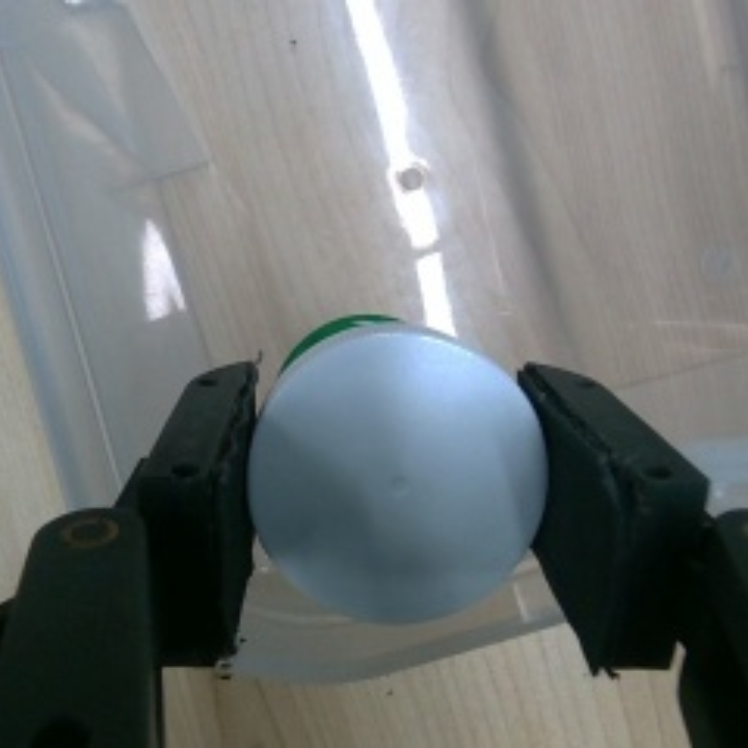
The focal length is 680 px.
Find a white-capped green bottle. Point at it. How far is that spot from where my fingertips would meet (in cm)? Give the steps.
Where the fingertips would meet: pixel (382, 425), depth: about 11.2 cm
White-capped green bottle: pixel (397, 475), depth: about 8.8 cm
Forward = object depth - fingertip depth = 8.8 - 11.2 = -2.4 cm
Right of the fingertips: about 0.0 cm
Down from the fingertips: about 0.5 cm
Distance = sqrt(forward^2 + right^2 + down^2) = sqrt((-2.4)^2 + 0.0^2 + 0.5^2) = 2.5 cm
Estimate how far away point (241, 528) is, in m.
0.086
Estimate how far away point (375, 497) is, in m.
0.089
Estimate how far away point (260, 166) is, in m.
0.184
